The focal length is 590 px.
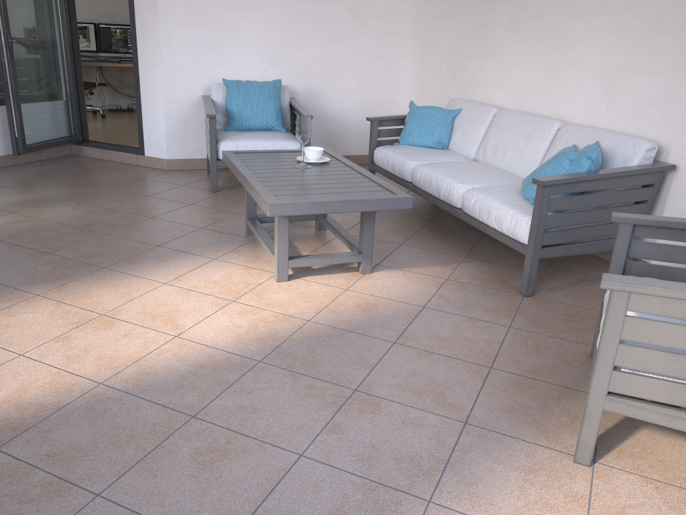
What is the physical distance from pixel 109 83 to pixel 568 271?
8103mm

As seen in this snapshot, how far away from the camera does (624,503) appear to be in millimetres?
1652

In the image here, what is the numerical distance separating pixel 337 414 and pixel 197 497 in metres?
0.55

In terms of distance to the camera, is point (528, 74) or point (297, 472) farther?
point (528, 74)

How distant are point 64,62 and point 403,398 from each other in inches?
186

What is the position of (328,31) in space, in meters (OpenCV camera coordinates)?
(-0.13, -2.00, 5.28)

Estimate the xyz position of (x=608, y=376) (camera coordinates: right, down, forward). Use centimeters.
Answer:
(75, 34, 168)

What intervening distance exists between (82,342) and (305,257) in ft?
3.71

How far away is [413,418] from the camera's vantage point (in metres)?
1.98

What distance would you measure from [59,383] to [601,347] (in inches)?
69.7

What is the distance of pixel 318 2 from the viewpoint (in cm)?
517

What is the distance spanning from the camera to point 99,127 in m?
7.79

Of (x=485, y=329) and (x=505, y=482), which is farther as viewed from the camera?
(x=485, y=329)

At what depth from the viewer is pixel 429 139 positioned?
4466 mm

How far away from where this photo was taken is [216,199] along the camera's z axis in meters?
4.41

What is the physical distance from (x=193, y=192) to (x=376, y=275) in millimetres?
2027

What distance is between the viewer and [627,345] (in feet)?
5.37

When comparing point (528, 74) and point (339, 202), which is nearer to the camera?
point (339, 202)

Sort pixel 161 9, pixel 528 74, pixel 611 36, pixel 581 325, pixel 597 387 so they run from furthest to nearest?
pixel 161 9 > pixel 528 74 > pixel 611 36 > pixel 581 325 > pixel 597 387

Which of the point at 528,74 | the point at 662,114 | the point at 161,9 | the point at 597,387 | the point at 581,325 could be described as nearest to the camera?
the point at 597,387

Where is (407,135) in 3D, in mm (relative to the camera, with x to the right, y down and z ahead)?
(495, -932, 4551)

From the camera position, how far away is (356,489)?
5.44 ft

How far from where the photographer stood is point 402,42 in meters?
5.54
